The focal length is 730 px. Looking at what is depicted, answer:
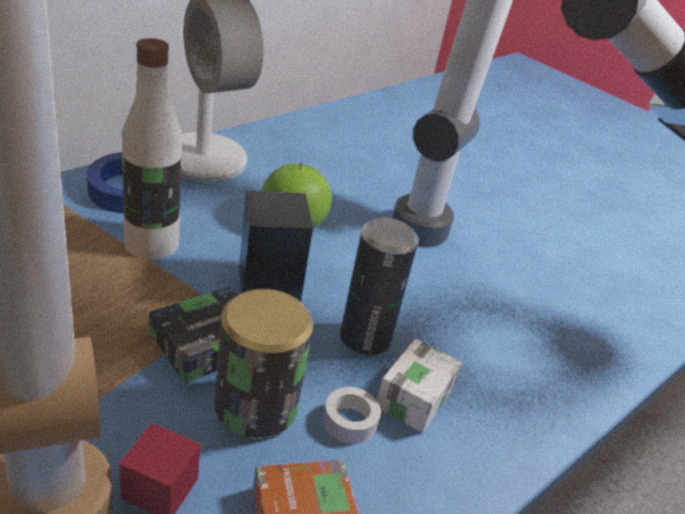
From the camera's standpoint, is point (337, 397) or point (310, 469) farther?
point (337, 397)

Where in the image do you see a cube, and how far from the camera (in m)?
(160, 470), 0.532 m

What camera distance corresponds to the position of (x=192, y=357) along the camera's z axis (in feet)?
2.125

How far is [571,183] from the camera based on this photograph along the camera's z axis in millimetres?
1086

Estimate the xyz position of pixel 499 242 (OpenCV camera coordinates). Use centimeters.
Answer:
(19.7, -1.8, 93.0)

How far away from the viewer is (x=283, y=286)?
75.3cm

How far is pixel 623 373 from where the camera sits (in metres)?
0.768

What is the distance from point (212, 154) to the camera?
96.5 centimetres

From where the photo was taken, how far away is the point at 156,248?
787 millimetres

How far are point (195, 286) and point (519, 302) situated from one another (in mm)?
362

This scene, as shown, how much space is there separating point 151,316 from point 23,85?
0.378 metres

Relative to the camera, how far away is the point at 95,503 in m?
0.511

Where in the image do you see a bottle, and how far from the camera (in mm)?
(151,159), 719 mm

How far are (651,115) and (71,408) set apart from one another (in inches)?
47.59

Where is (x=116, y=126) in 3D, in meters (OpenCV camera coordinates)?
(-0.361, -0.207, 1.156)

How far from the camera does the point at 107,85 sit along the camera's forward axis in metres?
1.105

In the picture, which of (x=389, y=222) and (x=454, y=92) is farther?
(x=454, y=92)

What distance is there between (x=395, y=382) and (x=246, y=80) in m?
0.360
